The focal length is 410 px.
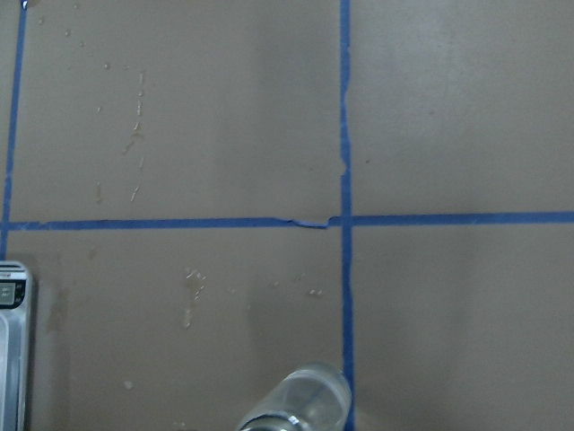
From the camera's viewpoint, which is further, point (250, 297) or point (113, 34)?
point (113, 34)

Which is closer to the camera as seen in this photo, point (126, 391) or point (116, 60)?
point (126, 391)

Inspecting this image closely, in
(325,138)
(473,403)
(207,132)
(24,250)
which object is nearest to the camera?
(473,403)

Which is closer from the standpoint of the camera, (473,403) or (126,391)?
(473,403)

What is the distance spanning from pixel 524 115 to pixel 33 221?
52.1 centimetres

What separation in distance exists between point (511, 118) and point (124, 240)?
40.0cm

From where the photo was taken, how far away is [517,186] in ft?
1.201

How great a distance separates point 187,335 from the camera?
0.414m

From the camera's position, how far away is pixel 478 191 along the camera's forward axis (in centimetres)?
37.3

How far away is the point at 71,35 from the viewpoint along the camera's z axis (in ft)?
1.620

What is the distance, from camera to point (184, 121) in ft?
1.464

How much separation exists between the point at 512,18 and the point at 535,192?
6.52 inches

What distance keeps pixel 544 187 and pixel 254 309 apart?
28.5 cm

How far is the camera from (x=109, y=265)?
1.453 feet

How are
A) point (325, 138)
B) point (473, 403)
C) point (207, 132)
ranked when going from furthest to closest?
point (207, 132), point (325, 138), point (473, 403)

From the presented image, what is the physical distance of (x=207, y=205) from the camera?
428 millimetres

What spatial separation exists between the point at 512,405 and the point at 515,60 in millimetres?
304

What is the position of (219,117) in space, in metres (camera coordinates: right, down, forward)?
(-0.073, -0.102, 0.438)

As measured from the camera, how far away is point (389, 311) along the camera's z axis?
37.6cm

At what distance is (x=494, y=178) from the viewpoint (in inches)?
14.62

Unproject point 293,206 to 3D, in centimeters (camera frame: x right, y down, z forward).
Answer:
(0.6, -0.7, 40.8)

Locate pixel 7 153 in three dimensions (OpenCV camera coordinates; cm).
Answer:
(-33.4, -7.3, 49.2)

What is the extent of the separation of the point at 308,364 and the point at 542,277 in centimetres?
21.8
